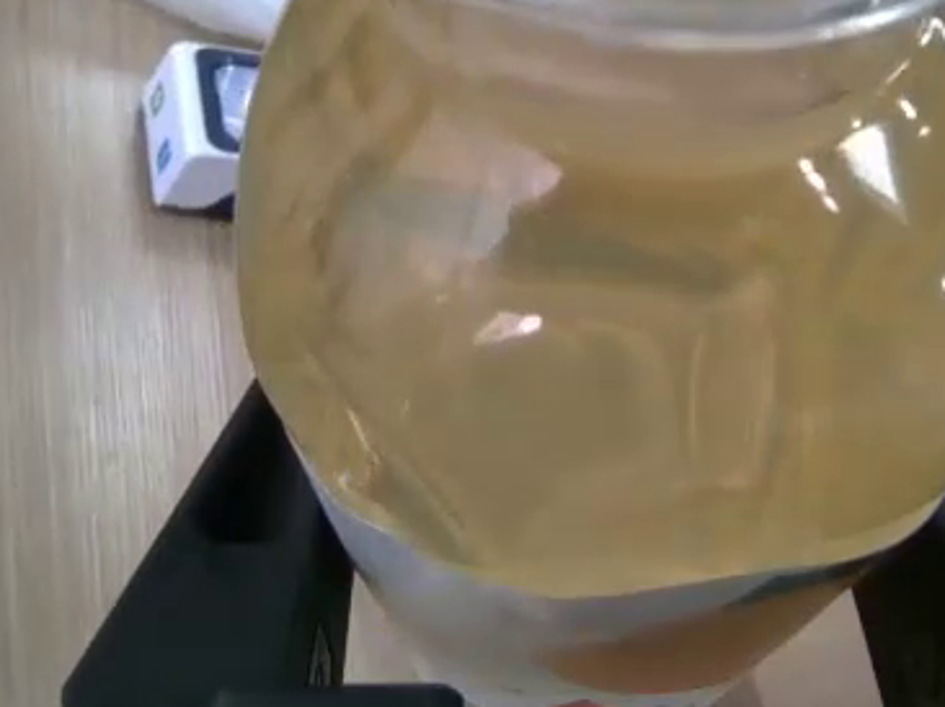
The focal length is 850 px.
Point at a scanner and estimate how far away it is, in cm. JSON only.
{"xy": [202, 122], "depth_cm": 48.6}
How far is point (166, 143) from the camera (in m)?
0.498
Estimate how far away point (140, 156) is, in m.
0.520
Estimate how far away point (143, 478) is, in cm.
41.6
